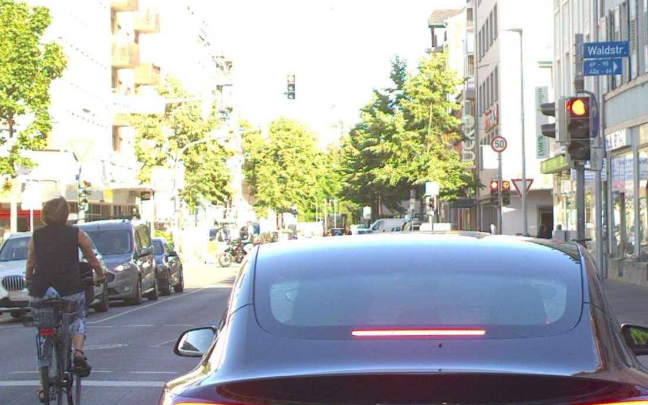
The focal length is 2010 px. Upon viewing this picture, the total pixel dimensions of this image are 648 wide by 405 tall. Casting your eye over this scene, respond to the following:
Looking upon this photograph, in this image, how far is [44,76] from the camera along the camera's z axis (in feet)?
172

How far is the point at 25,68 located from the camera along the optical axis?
45246 millimetres

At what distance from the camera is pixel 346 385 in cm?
585

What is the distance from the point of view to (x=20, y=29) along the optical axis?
45.2 metres

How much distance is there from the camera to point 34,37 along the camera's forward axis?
54.1m

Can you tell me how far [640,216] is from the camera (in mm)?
51945

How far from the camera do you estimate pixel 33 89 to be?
2116 inches
